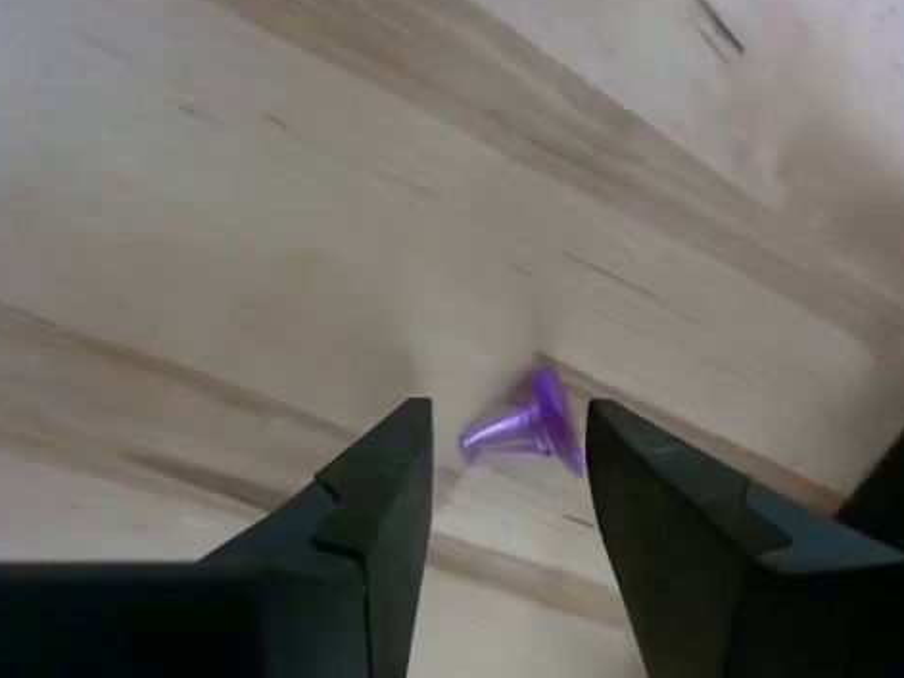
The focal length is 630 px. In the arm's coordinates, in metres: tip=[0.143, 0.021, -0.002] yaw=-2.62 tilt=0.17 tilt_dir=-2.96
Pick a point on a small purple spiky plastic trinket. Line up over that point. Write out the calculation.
Small purple spiky plastic trinket: at (532, 429)
Going straight down, the gripper lands at: (512, 401)
Offset right in the picture ≈ 0.004 m
Offset up in the picture ≈ -0.006 m
Picture right, in the arm's axes = (cos(yaw), sin(yaw)) = (cos(-2.62), sin(-2.62)) = (-0.867, -0.498)
Picture up, in the arm's axes = (-sin(yaw), cos(yaw)) = (0.498, -0.867)
Move = offset right * picture right + offset up * picture up = 0.004 * (-0.867, -0.498) + (-0.006) * (0.498, -0.867) = (-0.006, 0.003) m
New position = tip + move = (0.143, 0.021) + (-0.006, 0.003) = (0.137, 0.024) m
Length of the move = sqrt((-0.006)^2 + 0.003^2) = 0.007 m
Already lined up (within 0.02 m)? 0.007 < 0.02, so yes
